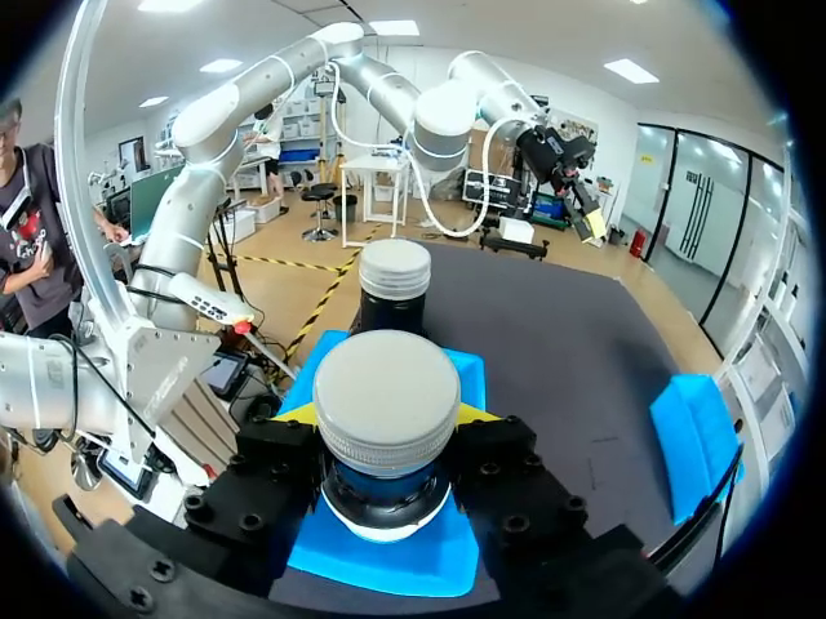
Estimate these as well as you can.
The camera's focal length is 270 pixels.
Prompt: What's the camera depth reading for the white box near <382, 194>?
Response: The white box near <382, 194> sits about 3.234 m away.

